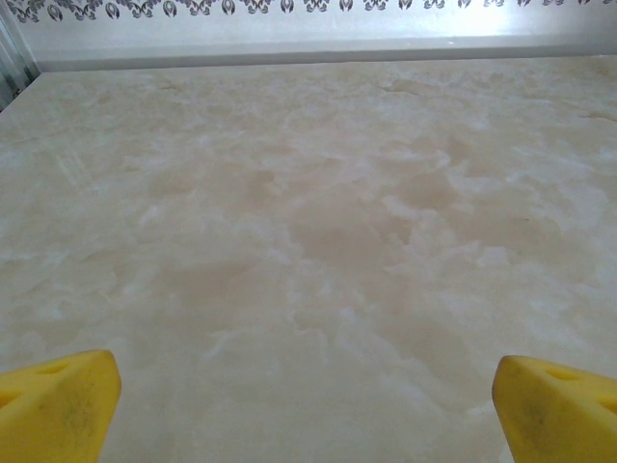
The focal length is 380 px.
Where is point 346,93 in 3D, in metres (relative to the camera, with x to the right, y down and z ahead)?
(0.040, -0.127, 0.340)

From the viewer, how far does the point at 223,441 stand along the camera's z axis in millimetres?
149

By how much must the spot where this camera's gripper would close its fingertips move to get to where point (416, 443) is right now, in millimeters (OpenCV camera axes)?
(44, 47, 53)

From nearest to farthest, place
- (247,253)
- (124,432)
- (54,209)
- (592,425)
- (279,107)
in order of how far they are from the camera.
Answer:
(592,425) < (124,432) < (247,253) < (54,209) < (279,107)

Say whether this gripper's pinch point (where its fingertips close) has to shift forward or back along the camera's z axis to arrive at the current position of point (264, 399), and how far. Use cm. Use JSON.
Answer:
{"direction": "forward", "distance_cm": 6.6}

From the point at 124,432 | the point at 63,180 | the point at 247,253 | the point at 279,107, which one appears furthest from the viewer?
the point at 279,107

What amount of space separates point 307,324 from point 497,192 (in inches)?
6.10

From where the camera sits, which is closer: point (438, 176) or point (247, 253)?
point (247, 253)

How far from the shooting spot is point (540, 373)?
0.078 meters

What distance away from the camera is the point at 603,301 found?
186 millimetres

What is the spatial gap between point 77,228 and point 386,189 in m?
0.197

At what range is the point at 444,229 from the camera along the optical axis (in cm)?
22.4

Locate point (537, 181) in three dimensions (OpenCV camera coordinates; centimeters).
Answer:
(15.6, -3.5, 25.0)

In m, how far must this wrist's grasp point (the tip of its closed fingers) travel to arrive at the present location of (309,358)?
0.081

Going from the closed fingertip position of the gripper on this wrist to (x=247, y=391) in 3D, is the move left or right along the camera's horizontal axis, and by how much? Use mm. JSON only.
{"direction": "left", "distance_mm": 24}

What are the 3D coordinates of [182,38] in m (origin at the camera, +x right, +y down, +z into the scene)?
(-0.127, -0.209, 0.401)

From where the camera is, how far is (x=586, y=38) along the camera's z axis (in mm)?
401

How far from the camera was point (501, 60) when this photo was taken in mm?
378

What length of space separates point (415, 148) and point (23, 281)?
0.866ft

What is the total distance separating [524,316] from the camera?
182 mm

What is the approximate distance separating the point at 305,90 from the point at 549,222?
0.227 meters

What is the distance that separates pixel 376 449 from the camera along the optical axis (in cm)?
14.5

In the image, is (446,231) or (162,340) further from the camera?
(446,231)

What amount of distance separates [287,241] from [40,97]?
0.306 meters

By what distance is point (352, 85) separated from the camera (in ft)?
1.147

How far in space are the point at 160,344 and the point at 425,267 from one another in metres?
0.140

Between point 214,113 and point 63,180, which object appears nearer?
point 63,180
